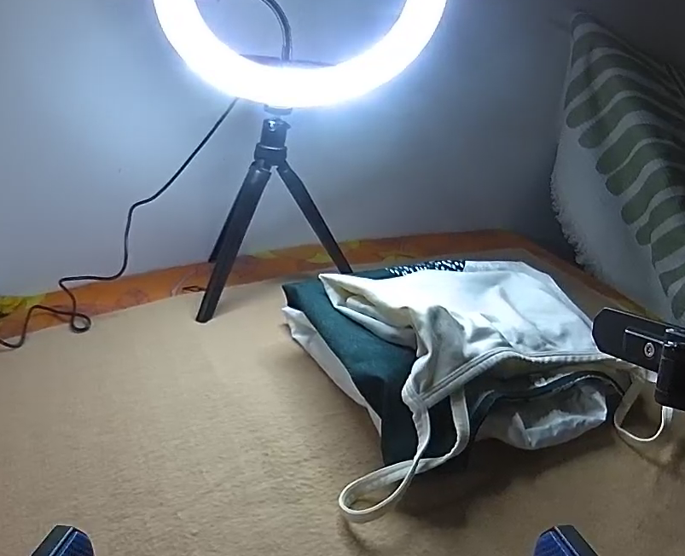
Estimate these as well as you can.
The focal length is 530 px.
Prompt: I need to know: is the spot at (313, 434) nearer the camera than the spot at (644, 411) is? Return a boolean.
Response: True

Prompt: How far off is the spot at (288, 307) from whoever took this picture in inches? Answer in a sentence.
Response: The spot at (288, 307) sits 19.6in from the camera.

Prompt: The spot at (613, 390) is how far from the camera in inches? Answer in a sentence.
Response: The camera is separated from the spot at (613, 390) by 16.2in.

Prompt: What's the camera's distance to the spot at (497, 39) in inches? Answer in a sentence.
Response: In this image, the depth of the spot at (497, 39) is roughly 28.2in.

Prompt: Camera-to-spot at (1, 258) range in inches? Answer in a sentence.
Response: The depth at the spot at (1, 258) is 19.3in.

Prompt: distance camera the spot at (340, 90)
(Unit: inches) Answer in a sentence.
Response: In this image, the depth of the spot at (340, 90) is roughly 18.9in.

